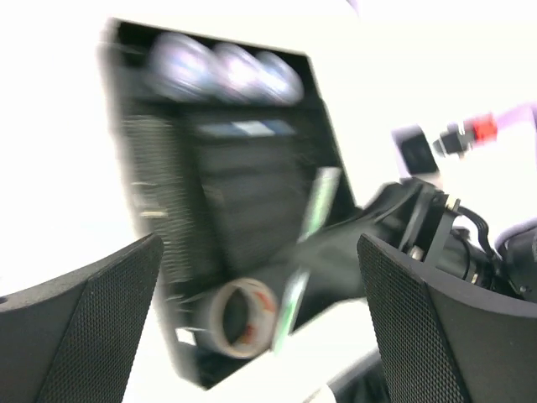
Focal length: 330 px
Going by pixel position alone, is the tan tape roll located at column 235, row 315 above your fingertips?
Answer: No.
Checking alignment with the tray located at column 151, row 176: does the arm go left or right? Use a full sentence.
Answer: Measured against the claw, the tray located at column 151, row 176 lies left.
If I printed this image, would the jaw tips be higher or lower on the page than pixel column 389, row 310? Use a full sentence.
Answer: In the image, the jaw tips appear higher than pixel column 389, row 310.
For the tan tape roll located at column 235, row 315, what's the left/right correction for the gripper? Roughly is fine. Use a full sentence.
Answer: Laterally, the tan tape roll located at column 235, row 315 lies away from the gripper tips by 4 cm to the left.
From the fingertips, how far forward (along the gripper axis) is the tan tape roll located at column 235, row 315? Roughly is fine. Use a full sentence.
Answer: Moving straight along its axis, the tool tip reaches the level of the tan tape roll located at column 235, row 315 after 7 cm.
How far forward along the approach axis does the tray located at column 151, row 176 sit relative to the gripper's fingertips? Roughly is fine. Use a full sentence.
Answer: The forward offset of the tray located at column 151, row 176 from the gripper's fingertips along the gripper's pointing direction is 20 cm.
